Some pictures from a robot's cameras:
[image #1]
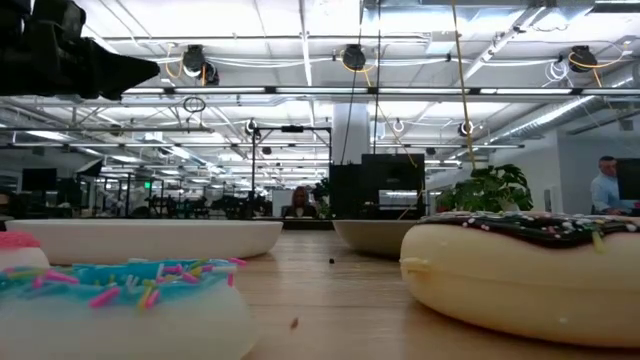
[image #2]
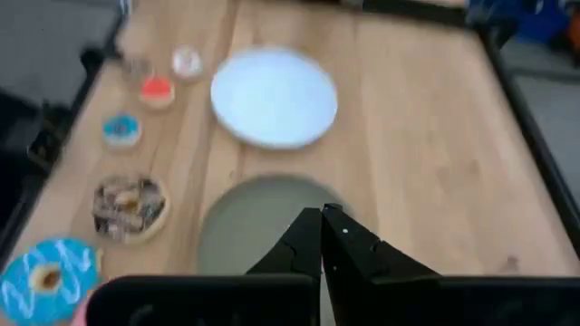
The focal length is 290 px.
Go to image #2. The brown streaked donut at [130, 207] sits 28.1 cm from the gripper's fingertips.
